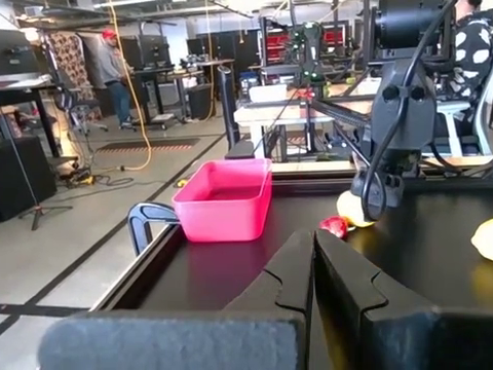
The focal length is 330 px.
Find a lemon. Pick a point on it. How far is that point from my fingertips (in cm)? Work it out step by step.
Where the fingertips would meet: pixel (315, 245), depth ≈ 11.0 cm
Lemon: pixel (352, 210), depth ≈ 46.7 cm
Ahead = object depth − fingertip depth = 46.7 − 11.0 = 35.7 cm
Right of the fingertips ≈ 8.5 cm
Down from the fingertips ≈ 1.2 cm
Total distance = √(ahead² + right² + down²) = √(35.7² + 8.5² + 1.2²) = 36.7 cm
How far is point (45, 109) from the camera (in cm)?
356.3
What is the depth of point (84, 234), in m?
2.360
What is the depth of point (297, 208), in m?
0.565
